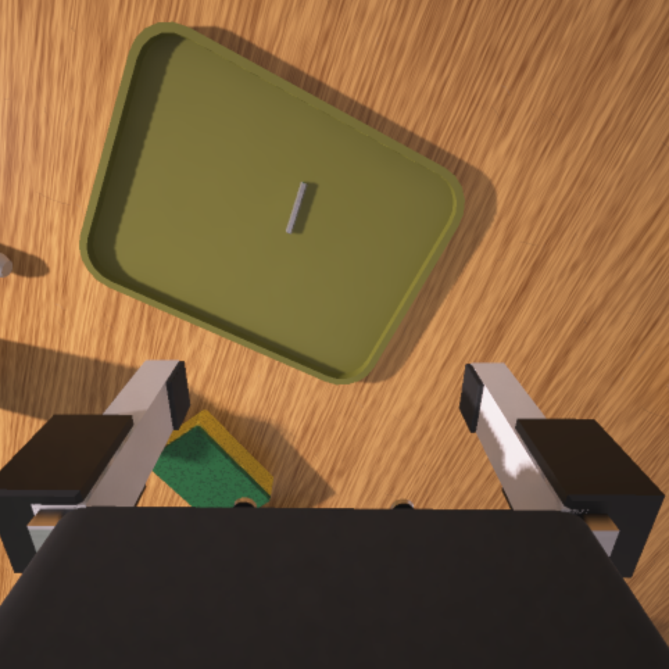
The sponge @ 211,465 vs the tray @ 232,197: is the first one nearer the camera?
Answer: Nope
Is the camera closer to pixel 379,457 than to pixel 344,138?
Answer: Nope
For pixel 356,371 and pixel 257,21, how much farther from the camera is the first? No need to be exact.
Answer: About 4 inches
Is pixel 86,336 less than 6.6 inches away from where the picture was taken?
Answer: Nope
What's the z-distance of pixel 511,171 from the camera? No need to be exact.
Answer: About 13 inches
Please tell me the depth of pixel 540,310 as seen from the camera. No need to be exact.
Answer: About 15 inches
